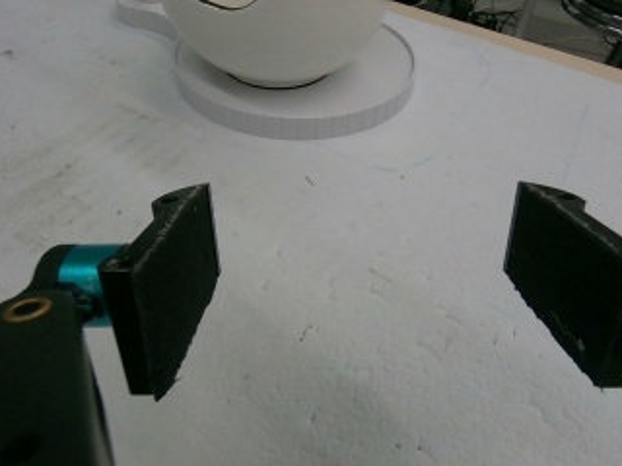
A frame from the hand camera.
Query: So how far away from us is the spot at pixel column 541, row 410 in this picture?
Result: 15.0 centimetres
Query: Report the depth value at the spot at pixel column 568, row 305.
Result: 8.6 centimetres
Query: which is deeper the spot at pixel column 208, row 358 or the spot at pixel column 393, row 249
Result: The spot at pixel column 393, row 249
